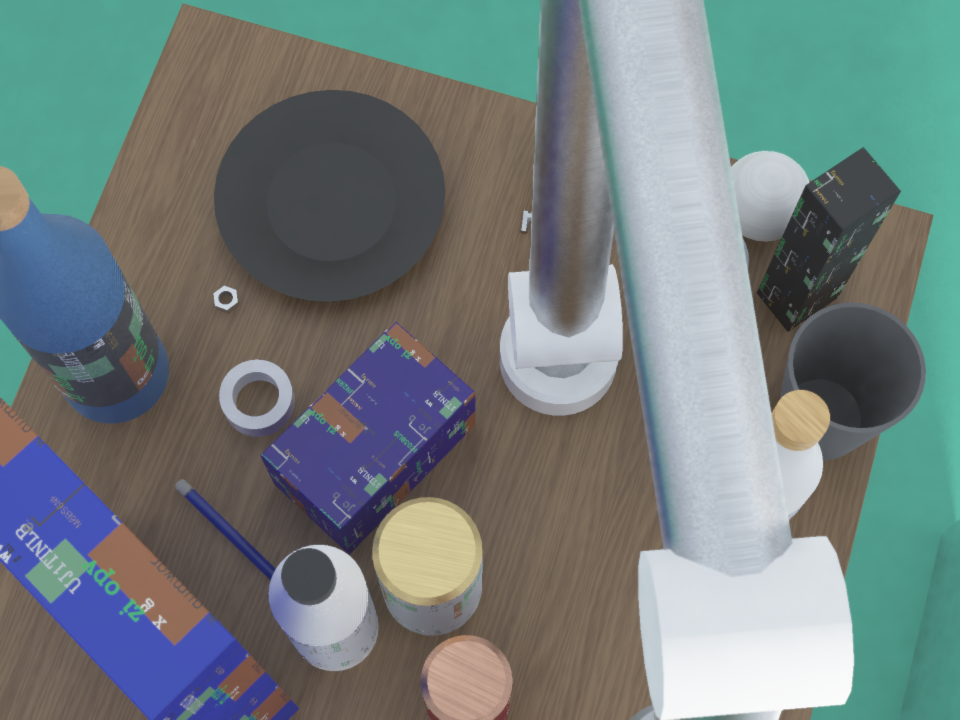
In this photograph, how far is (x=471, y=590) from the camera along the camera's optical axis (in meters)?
0.985

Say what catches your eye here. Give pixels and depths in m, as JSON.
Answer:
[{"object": "bottle", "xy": [324, 607], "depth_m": 0.919}]

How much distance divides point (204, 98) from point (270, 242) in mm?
131

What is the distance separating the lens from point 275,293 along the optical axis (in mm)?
1148

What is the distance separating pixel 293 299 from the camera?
1.147m

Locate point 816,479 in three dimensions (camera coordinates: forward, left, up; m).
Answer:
(0.956, -0.199, -0.071)

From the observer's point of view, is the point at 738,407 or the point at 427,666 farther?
the point at 427,666

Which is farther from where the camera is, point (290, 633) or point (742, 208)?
point (742, 208)

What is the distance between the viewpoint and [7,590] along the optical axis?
1080mm

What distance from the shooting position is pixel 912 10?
2139 mm

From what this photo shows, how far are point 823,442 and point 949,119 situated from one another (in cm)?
116.6

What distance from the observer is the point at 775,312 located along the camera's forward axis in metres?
1.137

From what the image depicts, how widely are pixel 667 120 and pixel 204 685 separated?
379 millimetres

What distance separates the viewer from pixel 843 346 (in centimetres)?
107.5

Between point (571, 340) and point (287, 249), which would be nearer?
point (571, 340)

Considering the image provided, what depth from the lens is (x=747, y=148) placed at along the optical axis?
207.4 centimetres

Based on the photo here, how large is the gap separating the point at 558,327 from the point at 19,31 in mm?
1361

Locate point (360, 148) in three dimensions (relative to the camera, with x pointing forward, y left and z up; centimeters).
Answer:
(118.0, 8.7, 15.4)
